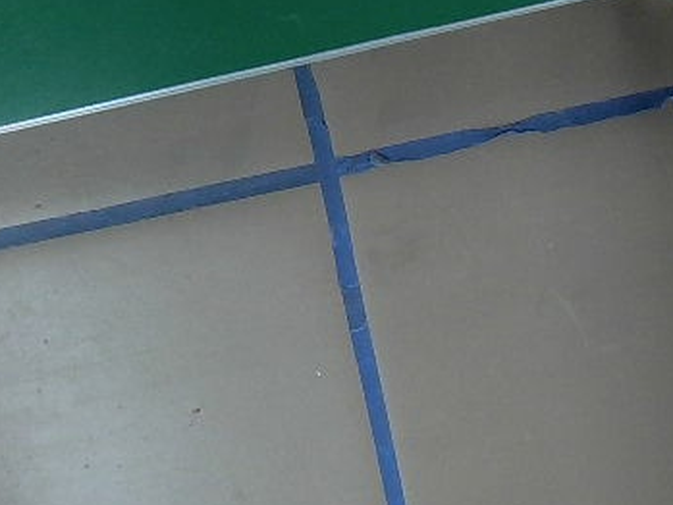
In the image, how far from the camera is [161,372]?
0.472m

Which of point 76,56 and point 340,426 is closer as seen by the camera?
point 76,56

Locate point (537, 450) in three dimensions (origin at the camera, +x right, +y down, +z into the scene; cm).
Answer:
(10.9, 10.8, 47.9)

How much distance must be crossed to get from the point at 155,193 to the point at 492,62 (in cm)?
18.2

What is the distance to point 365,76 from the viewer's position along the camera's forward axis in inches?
17.91

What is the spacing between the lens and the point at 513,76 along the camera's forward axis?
1.495 ft

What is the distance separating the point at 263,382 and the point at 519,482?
151 millimetres

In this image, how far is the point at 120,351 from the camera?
0.470 m

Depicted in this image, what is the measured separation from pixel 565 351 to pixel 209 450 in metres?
0.198

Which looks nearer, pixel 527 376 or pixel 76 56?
pixel 76 56

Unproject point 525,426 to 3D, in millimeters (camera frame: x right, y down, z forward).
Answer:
(102, 94, 478)

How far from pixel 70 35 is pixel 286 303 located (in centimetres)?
16.8

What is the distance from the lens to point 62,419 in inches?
18.66

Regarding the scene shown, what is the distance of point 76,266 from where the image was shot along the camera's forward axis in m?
0.464

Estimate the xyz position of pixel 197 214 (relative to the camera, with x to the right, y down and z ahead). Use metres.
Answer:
(-0.071, -0.019, 0.462)

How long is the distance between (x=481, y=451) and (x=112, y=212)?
0.231 meters

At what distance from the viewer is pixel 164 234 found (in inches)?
18.23

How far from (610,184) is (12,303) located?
1.030 ft

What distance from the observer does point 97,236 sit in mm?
463

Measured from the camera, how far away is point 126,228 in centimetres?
46.2

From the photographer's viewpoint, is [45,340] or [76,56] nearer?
[76,56]
